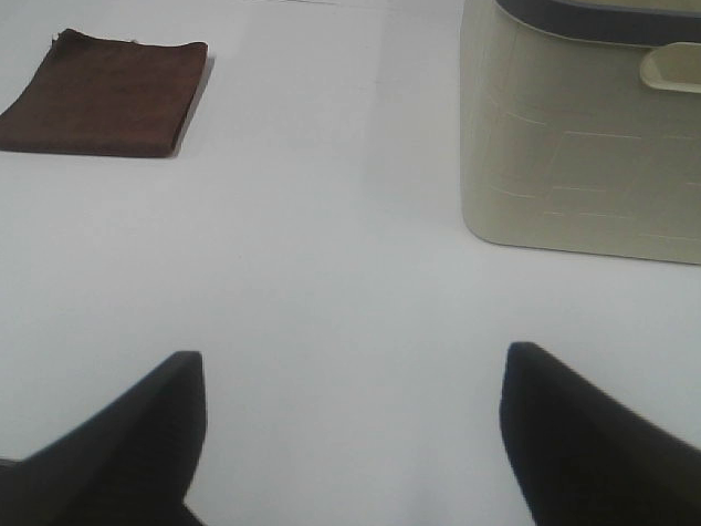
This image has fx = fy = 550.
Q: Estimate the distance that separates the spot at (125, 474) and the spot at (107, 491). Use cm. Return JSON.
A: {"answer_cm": 0.6}
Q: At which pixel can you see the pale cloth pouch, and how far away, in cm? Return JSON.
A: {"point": null, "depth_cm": null}
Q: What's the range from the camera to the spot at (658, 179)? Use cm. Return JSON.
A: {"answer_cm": 37.1}
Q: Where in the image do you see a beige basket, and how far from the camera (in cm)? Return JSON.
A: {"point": [582, 141], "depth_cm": 35.0}
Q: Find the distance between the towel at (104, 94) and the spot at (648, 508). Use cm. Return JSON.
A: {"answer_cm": 58.9}
